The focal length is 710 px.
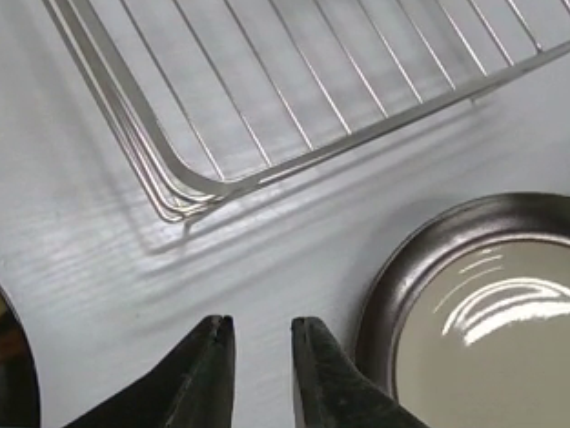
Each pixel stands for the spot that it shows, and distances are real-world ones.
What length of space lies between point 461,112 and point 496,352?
170 millimetres

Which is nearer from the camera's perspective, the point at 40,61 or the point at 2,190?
the point at 2,190

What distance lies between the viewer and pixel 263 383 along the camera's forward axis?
379 mm

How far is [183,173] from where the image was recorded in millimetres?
304

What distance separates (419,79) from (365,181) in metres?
0.095

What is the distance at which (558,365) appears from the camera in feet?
1.410

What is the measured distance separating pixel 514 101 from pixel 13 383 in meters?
0.385

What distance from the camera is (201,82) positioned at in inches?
17.05

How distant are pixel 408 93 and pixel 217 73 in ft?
0.439

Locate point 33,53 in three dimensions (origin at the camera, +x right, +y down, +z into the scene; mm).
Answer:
(-141, -89, 402)

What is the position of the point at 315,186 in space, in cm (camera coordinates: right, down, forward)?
(1.9, -1.6, 43.6)

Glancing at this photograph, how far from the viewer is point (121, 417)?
89 millimetres

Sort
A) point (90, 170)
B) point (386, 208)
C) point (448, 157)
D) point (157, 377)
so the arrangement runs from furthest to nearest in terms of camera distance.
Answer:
point (448, 157), point (386, 208), point (90, 170), point (157, 377)

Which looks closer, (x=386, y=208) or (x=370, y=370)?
(x=370, y=370)

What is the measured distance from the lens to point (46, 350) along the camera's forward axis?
348 millimetres

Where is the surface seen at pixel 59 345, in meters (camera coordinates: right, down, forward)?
(-0.112, 0.065, 0.351)

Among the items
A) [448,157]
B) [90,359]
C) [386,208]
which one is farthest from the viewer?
[448,157]

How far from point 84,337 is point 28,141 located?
0.363 ft

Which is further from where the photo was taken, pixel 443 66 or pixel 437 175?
pixel 443 66

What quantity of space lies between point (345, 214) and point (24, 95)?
0.195m

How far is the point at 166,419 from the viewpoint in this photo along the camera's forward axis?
8.8 cm

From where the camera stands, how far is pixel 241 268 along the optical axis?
0.399 metres

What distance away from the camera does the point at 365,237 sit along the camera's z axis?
0.435 metres
